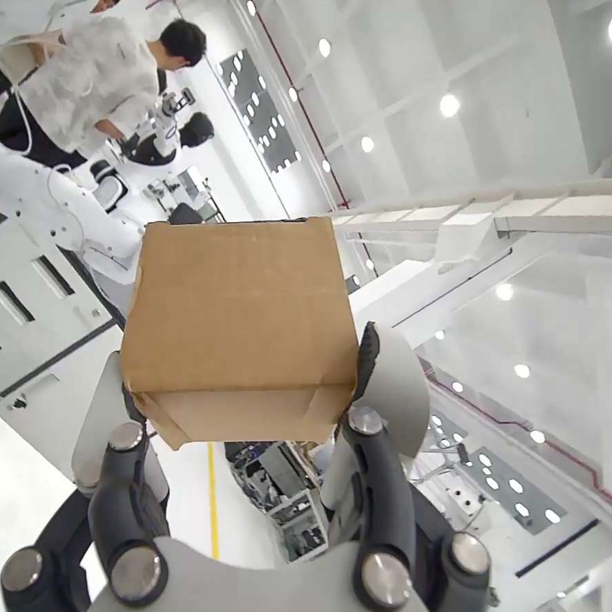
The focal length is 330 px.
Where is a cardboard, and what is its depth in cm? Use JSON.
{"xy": [240, 341], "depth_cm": 10.5}
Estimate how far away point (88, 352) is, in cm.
95.5
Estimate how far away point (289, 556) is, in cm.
387.1
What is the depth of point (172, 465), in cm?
271.0
